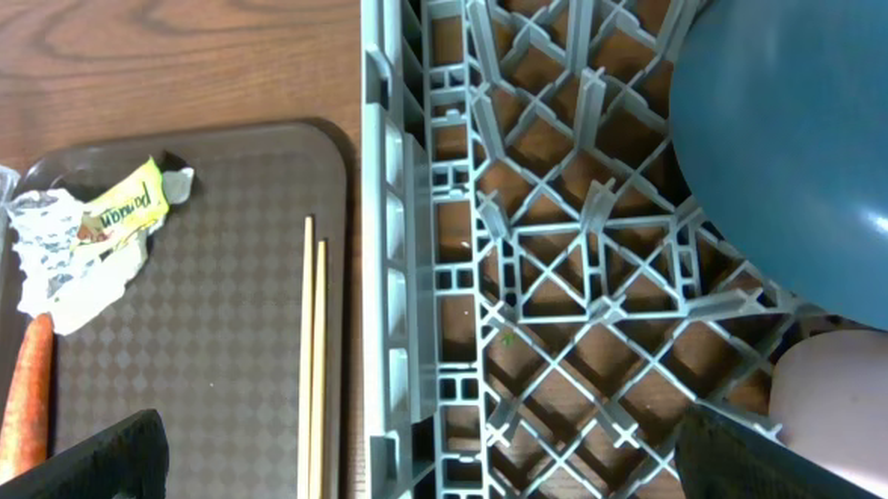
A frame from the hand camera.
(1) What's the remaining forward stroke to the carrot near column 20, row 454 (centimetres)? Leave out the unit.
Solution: 19.2
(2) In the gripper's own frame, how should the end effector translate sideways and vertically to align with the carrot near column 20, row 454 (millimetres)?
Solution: left 298, then down 198
